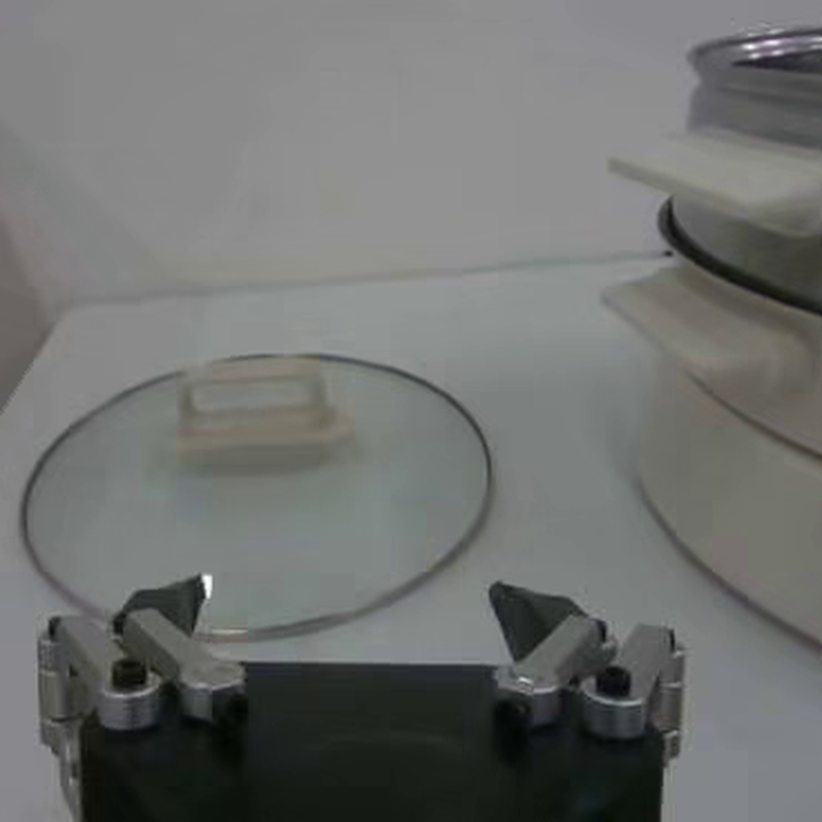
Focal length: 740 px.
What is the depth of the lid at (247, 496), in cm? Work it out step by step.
True size ~ 27.7 cm
Edges: (25, 496), (490, 496)
Size in the image = 490 - 25 = 465 px
Depth = focal length * true size / size in the image = 740 * 27.7 / 465 = 44.1 cm
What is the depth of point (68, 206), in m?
0.66
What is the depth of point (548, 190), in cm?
67.3
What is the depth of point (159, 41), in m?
0.60
